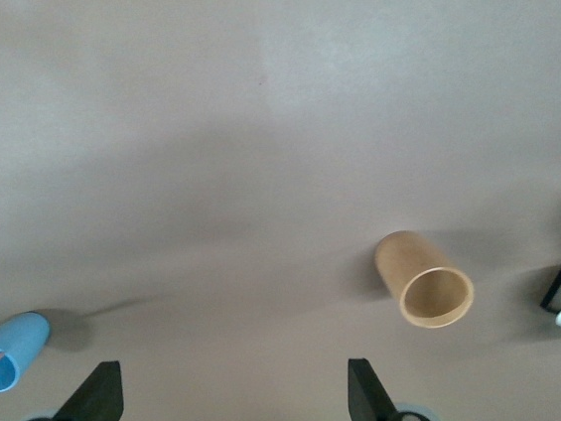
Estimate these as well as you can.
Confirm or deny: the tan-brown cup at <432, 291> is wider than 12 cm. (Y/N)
N.

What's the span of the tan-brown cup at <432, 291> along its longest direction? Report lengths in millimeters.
I'd say 142 mm.

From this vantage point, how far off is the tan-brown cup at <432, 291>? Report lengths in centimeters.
Around 50.6 cm.

